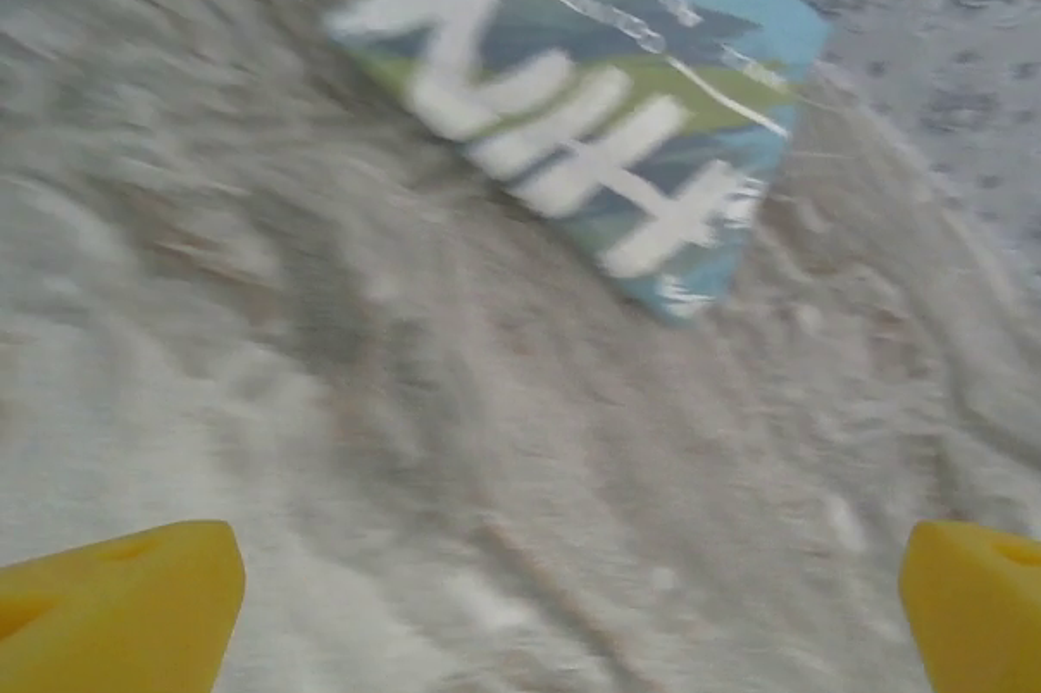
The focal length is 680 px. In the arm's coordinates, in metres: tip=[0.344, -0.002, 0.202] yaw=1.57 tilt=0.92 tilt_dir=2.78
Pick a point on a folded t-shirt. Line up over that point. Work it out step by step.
Folded t-shirt: at (586, 99)
Going straight down, the gripper lands at: (361, 575)
Gap right in the image: about 0.078 m
Gap up in the image: about 0.218 m
Image right, in the arm's axes = (cos(yaw), sin(yaw)) = (cos(1.57), sin(1.57)) = (0.001, 1.000)
Image up, in the arm's axes = (-sin(yaw), cos(yaw)) = (-1.000, 0.001)
Move = gap right * image right + gap up * image up = 0.078 * (0.001, 1.000) + 0.218 * (-1.000, 0.001) = (-0.218, 0.078) m
New position = tip + move = (0.344, -0.002) + (-0.218, 0.078) = (0.126, 0.076) m
Length of the move = sqrt((-0.218)^2 + 0.078^2) = 0.232 m
Lined up already (within 0.02 m)? 0.232 >= 0.02, so no
